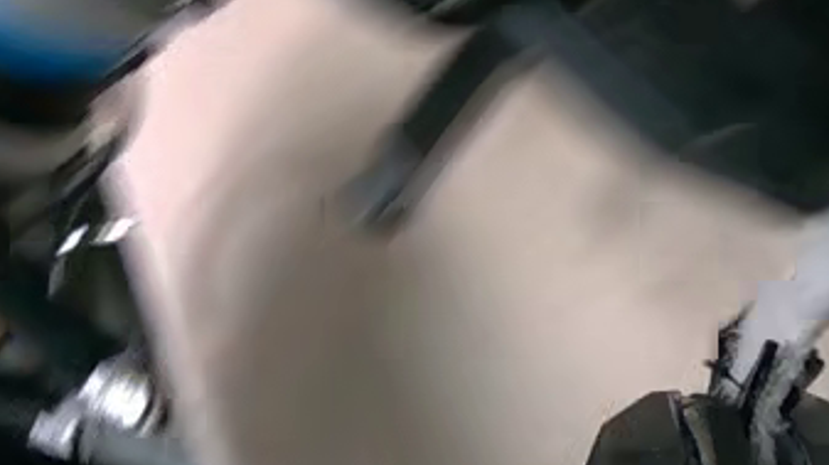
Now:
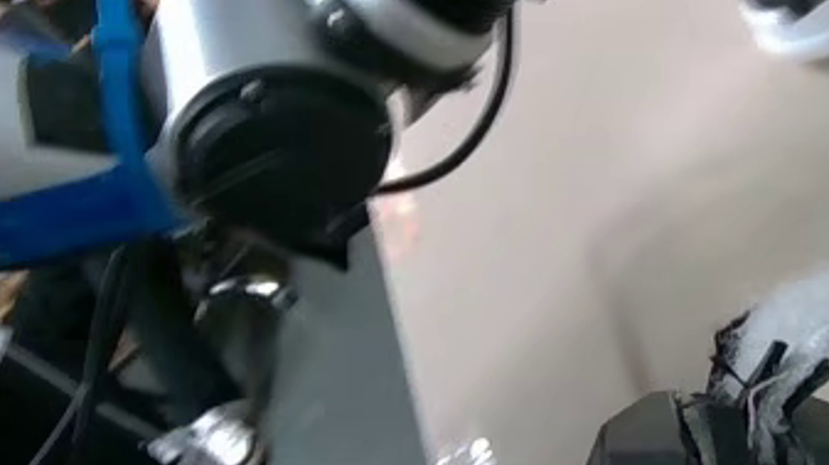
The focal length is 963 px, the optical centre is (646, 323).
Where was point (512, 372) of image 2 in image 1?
[238, 262]
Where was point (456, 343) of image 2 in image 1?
[185, 245]
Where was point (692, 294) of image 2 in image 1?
[388, 119]
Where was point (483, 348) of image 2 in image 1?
[209, 243]
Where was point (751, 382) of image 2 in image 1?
on the gripper
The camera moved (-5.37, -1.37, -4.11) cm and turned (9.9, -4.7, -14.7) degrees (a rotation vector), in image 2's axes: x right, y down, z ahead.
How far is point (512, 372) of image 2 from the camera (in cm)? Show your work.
Match in image 1: (238, 262)
Lens distortion: small
Without the rotation = (238, 262) rotated by (-9.9, 4.7, 14.7) degrees = (336, 338)
Parallax in x = 336 − 512 = -176 px
Pixels from centre = 336 − 646 = -310 px
Depth = (focal length × move right − pixels from centre × move ahead) / parallax = (963 × (-5.37) − (-310) × (-4.11)) / (-176) = (-5171.31 − 1274.1) / (-176) = -6445.41 / (-176) = 36.6 cm
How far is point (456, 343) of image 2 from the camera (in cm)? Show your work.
Match in image 1: (185, 245)
Lens distortion: small
Without the rotation = (185, 245) rotated by (-9.9, 4.7, 14.7) degrees = (294, 310)
Parallax in x = 294 − 456 = -162 px
Pixels from centre = 294 − 646 = -352 px
Depth = (focal length × move right − pixels from centre × move ahead) / parallax = (963 × (-5.37) − (-352) × (-4.11)) / (-162) = (-5171.31 − 1446.72) / (-162) = -6618.03 / (-162) = 40.9 cm
